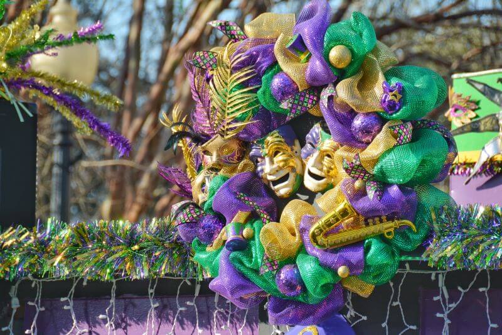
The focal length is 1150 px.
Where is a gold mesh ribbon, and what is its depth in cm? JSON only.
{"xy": [367, 82], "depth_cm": 251.3}
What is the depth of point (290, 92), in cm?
256.0
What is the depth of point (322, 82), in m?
2.54
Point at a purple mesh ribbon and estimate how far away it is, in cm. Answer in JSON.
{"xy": [304, 309], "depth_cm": 255.0}
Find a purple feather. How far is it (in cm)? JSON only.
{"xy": [200, 100], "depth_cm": 272.7}
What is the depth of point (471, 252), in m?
2.43
